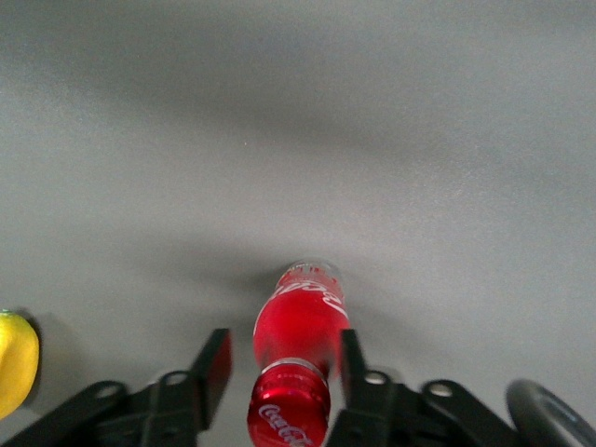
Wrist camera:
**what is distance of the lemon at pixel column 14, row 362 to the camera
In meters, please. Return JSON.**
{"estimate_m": 0.274}

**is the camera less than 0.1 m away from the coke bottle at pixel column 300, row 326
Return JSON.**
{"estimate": false}

